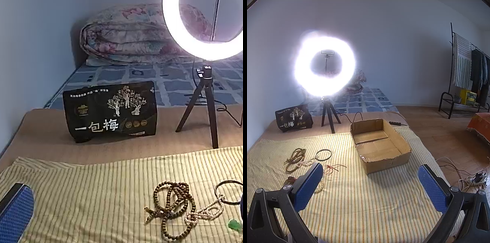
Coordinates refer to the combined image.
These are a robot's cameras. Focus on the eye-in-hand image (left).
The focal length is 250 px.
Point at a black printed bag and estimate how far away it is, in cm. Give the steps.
Position in the image: (110, 111)
Edges: (65, 116), (156, 106)
Size in pixels = √((156 − 65)² + (116 − 106)²) = 92 px
Actual size ≈ 23.8 cm
Depth = focal length × actual size / size in pixels = 250 × 23.8 / 92 = 64.7 cm
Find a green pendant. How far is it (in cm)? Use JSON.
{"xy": [235, 225], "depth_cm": 38.2}
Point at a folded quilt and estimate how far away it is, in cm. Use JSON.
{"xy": [126, 35], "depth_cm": 131.1}
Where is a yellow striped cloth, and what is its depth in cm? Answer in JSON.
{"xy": [94, 225], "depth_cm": 40.5}
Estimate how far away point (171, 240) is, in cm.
37.2
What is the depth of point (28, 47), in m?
0.789
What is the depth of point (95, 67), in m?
1.374
